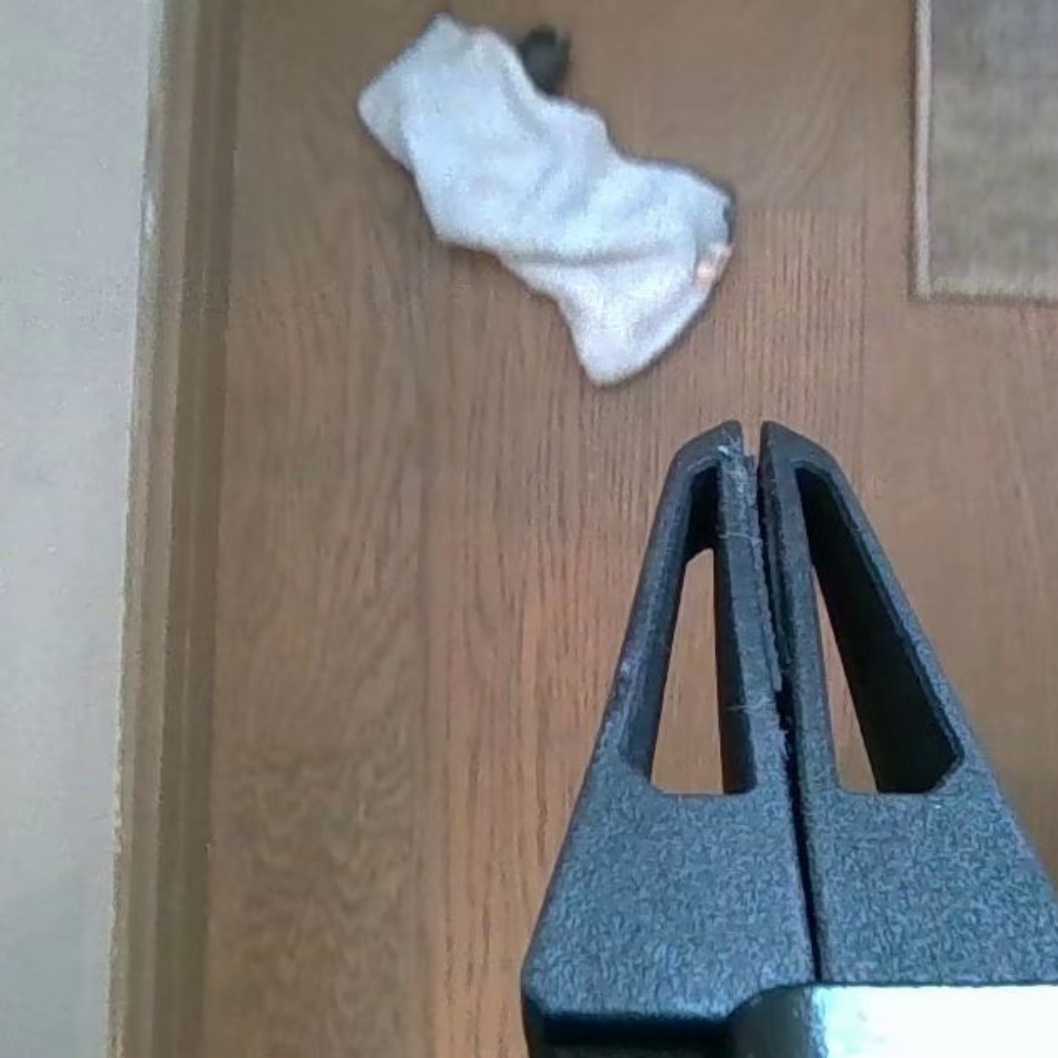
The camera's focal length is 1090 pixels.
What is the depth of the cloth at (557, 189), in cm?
62.0
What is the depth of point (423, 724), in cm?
62.9
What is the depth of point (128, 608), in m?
0.55
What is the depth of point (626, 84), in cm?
63.4
